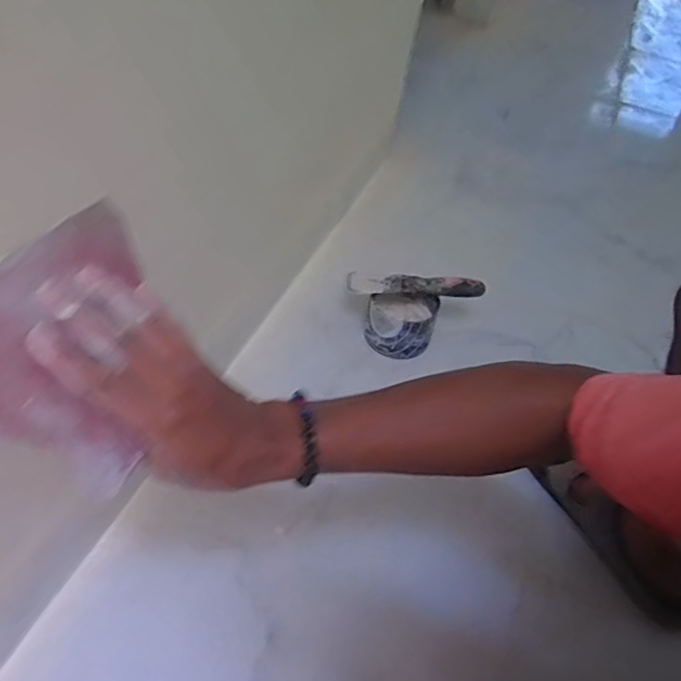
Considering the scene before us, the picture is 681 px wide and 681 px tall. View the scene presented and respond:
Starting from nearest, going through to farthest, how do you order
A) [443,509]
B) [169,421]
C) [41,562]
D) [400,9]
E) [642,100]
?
[169,421] < [41,562] < [443,509] < [400,9] < [642,100]

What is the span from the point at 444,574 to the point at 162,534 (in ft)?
1.041

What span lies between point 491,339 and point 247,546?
1.564ft

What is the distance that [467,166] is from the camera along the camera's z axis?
131.7cm

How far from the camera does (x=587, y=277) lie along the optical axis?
3.459 ft

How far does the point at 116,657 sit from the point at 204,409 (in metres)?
0.352

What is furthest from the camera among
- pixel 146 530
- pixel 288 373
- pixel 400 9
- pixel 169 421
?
pixel 400 9

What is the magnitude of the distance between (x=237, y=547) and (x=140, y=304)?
38.6cm

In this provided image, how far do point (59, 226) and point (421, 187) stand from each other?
84.1 cm

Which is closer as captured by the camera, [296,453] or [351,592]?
[296,453]

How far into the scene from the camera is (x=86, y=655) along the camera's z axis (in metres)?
0.565

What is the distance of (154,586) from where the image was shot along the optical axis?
0.622 metres

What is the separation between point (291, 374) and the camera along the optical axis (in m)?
0.905

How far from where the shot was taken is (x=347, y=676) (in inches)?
24.68

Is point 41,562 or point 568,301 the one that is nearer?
point 41,562

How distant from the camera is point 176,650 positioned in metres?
0.596

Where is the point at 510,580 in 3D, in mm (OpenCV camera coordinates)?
(194, 273, 701)

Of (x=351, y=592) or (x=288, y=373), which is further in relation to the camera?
(x=288, y=373)

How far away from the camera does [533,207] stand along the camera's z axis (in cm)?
127.6

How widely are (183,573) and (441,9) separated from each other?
1.703m

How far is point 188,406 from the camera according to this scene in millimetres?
361

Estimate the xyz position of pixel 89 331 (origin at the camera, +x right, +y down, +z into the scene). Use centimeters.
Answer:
(-14.2, -0.5, 34.8)

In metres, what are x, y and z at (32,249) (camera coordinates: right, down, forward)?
(-0.180, -0.053, 0.360)
